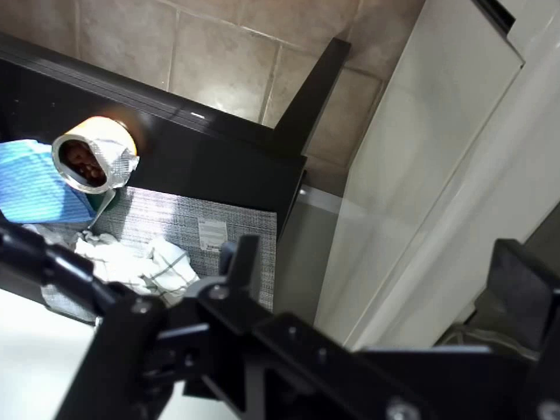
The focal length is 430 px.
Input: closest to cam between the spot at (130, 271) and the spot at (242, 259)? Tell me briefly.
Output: The spot at (242, 259) is closer to the camera.
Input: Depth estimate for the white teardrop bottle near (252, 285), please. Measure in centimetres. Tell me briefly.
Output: There isn't a white teardrop bottle in this view.
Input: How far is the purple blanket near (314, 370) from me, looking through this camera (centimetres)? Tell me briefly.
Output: I can't spot any purple blanket.
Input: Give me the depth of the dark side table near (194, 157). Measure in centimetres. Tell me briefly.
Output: It's 60.0 cm away.
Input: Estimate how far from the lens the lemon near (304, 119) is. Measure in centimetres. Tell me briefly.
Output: I can't tell, because I don't see any lemon.
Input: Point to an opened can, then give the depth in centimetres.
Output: (95, 152), 57.5 cm
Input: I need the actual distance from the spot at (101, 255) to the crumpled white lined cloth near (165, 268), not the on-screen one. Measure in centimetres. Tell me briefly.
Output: approx 11.5 cm
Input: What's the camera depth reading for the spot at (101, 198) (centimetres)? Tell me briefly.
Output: I'd estimate 67.5 cm.
